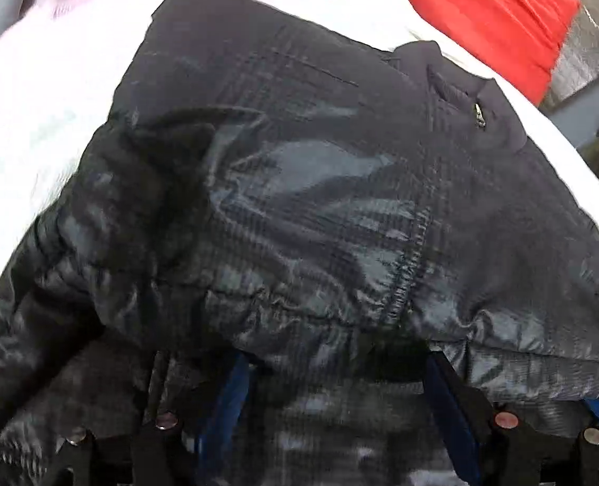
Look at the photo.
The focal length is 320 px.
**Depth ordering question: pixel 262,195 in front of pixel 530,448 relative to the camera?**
no

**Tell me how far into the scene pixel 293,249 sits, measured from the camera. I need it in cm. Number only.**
10

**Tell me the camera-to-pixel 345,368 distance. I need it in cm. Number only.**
10

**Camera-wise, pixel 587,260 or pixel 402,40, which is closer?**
pixel 587,260

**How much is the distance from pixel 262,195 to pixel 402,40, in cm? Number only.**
35

